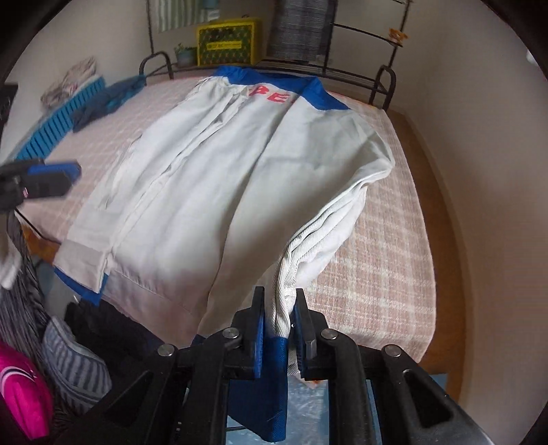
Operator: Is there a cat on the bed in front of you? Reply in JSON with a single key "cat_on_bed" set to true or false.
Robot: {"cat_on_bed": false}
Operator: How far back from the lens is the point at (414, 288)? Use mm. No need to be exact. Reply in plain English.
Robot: Its depth is about 250 millimeters.
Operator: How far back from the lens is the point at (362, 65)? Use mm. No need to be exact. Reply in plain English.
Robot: Depth: 963 millimeters.
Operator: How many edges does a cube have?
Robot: A cube has 12 edges.
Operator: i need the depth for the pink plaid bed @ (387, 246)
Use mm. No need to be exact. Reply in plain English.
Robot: Somewhere near 270 millimeters.
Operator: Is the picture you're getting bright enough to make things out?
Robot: Yes, the scene is lit well enough to see clearly.
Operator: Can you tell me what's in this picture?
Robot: A white garment with blue trim and red lettering is spread out on a plaid-covered bed, with black gripper jaws at the bottom edge and various clothes and items around the bed.
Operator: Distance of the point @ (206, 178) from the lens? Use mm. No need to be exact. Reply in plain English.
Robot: Around 277 millimeters.
